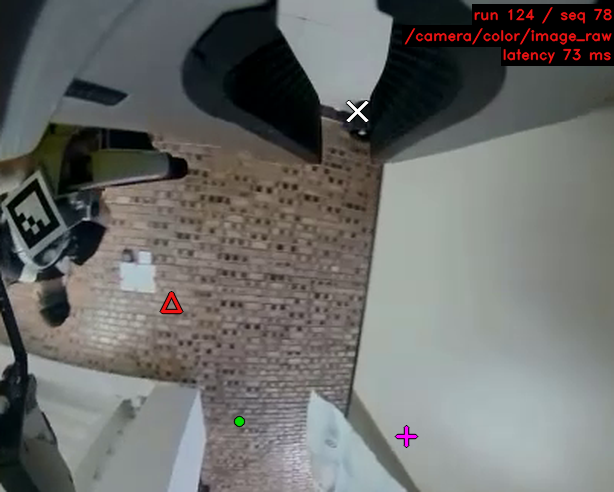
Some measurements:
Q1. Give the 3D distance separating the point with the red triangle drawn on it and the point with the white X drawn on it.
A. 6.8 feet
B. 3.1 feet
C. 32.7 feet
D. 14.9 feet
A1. A. 6.8 feet

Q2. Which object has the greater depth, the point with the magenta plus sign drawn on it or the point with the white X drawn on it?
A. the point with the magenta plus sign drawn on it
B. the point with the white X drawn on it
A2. B. the point with the white X drawn on it

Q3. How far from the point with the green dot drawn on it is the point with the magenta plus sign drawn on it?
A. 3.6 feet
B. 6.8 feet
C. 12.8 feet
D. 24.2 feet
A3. B. 6.8 feet

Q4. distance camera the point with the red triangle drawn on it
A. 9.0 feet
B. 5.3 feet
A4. B. 5.3 feet

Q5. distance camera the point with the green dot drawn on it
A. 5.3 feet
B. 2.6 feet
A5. A. 5.3 feet

